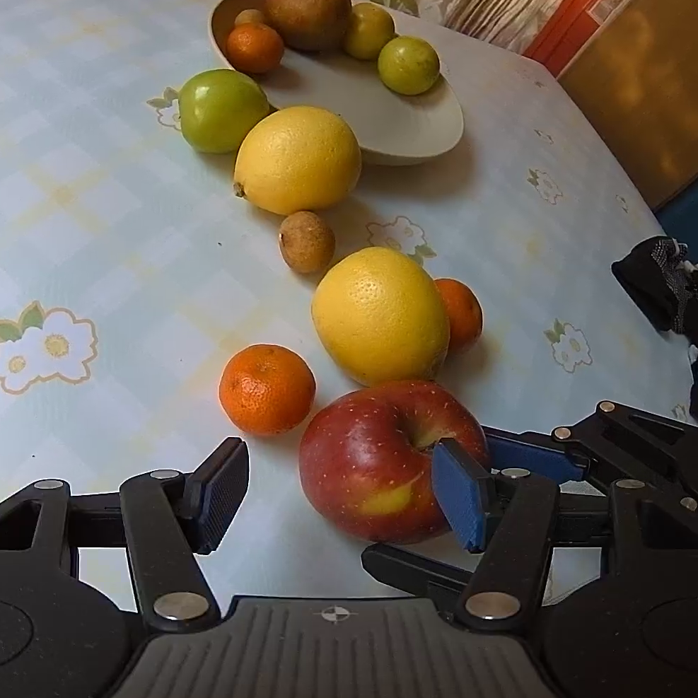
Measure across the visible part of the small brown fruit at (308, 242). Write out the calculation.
Real size ≈ 2.6 cm
Opposite edges: (282, 256), (332, 231)
Apparent size = √((332 - 282)² + (256 - 231)²) = 56 px
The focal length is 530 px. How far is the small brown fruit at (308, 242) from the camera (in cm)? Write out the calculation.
Distance = focal length · real size / apparent size = 530 · 2.6 / 56 = 24.6 cm
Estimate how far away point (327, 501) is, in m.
0.173
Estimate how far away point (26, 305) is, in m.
0.188
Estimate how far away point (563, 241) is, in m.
0.395
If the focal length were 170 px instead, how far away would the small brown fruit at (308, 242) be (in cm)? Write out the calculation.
Distance = focal length · real size / apparent size = 170 · 2.6 / 56 = 7.9 cm
